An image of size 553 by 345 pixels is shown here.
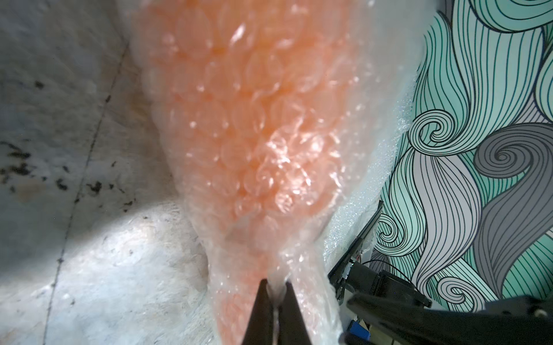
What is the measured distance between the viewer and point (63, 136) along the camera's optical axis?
77 millimetres

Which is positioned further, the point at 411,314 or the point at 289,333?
the point at 411,314

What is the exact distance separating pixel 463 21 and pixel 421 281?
69.7cm

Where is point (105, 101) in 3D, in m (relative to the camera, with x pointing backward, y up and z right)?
(-0.083, 0.030, -0.072)

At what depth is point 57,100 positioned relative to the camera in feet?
0.241

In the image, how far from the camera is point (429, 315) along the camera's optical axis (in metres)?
0.095

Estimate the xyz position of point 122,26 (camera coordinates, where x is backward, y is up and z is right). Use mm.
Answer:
(-82, 59, -63)

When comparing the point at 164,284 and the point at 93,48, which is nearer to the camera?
the point at 93,48

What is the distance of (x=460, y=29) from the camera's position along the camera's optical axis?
448 millimetres

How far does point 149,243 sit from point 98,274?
0.024 m

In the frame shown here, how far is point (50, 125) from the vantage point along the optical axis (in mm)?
74

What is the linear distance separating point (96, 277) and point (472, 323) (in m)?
0.184

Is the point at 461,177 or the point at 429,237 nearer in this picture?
the point at 461,177

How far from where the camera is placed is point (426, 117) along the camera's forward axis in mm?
530

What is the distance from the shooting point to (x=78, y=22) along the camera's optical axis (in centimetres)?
7.3

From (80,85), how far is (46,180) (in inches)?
1.49

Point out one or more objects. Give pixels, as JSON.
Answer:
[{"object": "orange goblet", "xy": [248, 119]}]

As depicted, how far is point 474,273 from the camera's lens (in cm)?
55.0
